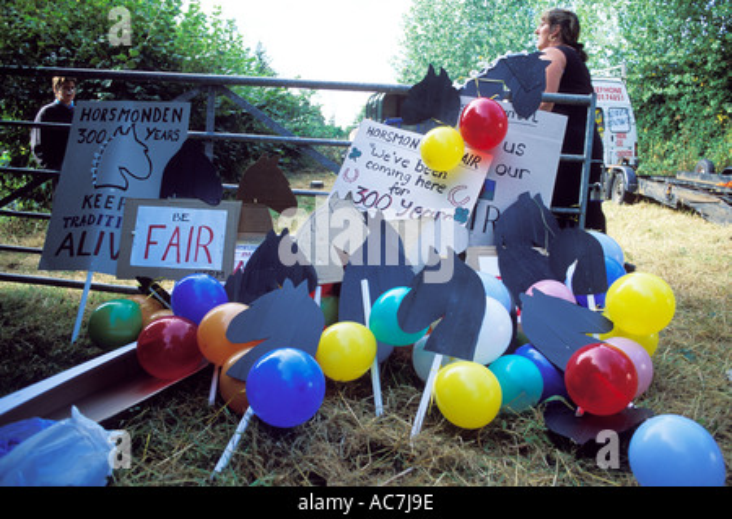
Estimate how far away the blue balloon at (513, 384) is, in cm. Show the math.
Endpoints: (507, 354), (525, 411)
Real size ~ 21.8 cm
Apparent size = sqrt((525 - 507)**2 + (411 - 354)**2) = 60 px
Focal length ~ 480 px
Distance from the camera = focal length * real size / apparent size = 480 * 21.8 / 60 = 174.4 cm
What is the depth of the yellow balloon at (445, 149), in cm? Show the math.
Endpoints: (442, 125), (442, 172)
Real size ~ 23.7 cm
Apparent size = 172 - 125 = 47 px
Distance from the camera = focal length * real size / apparent size = 480 * 23.7 / 47 = 242.0 cm
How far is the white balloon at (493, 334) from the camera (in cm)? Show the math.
Endpoints: (498, 300), (484, 365)
Real size ~ 24.9 cm
Apparent size = sqrt((498 - 484)**2 + (365 - 300)**2) = 66 px
Distance from the camera = focal length * real size / apparent size = 480 * 24.9 / 66 = 181.1 cm
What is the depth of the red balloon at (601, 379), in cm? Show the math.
Endpoints: (564, 379), (637, 379)
Real size ~ 23.0 cm
Apparent size = 637 - 564 = 73 px
Distance from the camera = focal length * real size / apparent size = 480 * 23.0 / 73 = 151.2 cm
